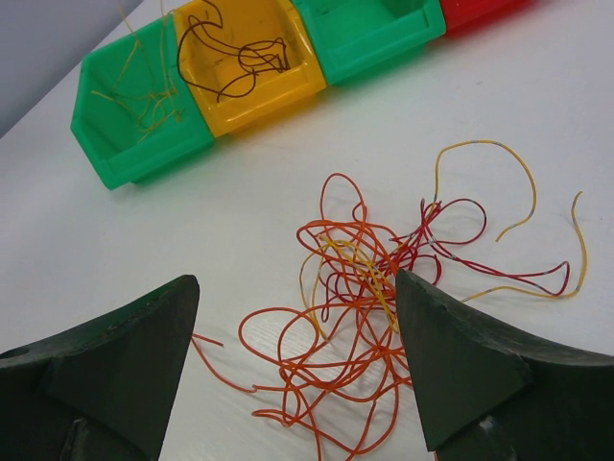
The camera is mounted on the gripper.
> Estimate depth: point (390, 271). [inches] Digits only.
10.4
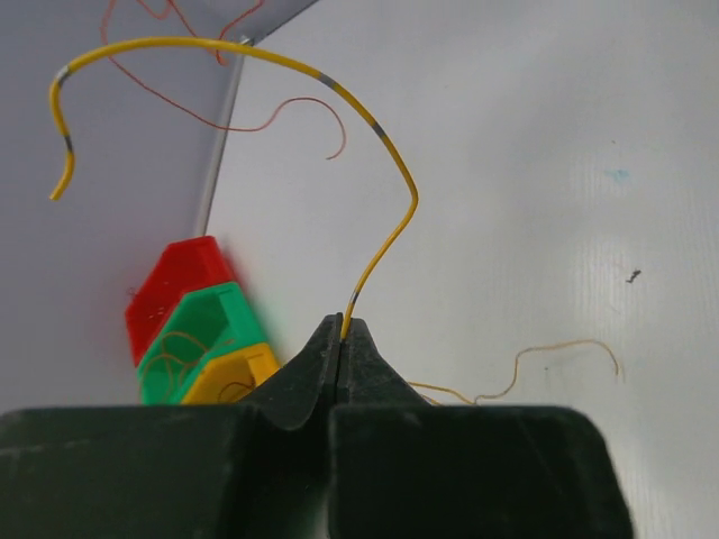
> Estimate depth: point (436, 353). [inches] Digits only.
15.9
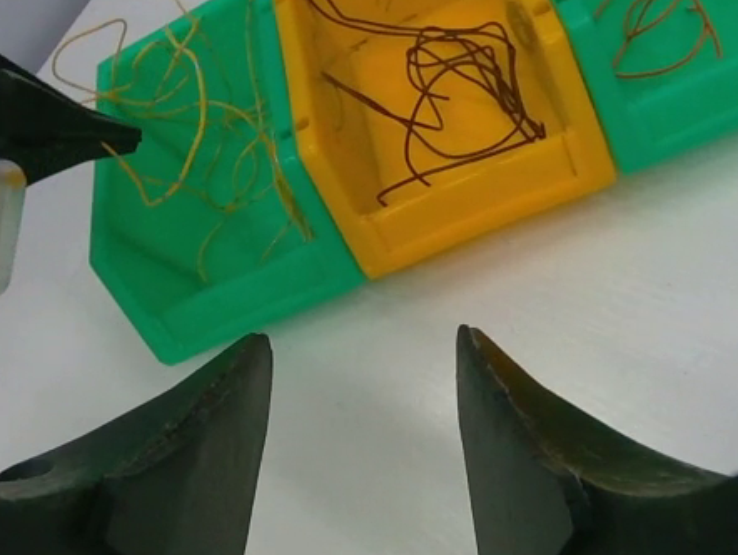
> Estimate depth: point (127, 166). [inches] Digits only.
14.2
